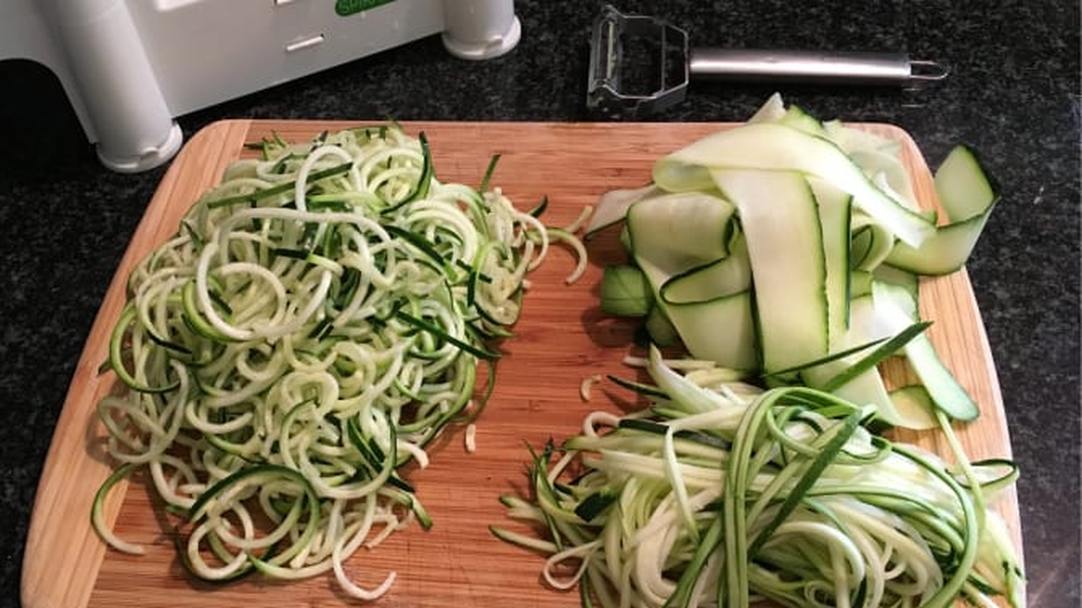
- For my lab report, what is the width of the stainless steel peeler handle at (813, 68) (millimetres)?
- 12 mm
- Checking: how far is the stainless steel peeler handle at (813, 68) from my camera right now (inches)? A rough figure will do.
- 23 in
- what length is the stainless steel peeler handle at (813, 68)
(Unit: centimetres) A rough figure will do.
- 11 cm
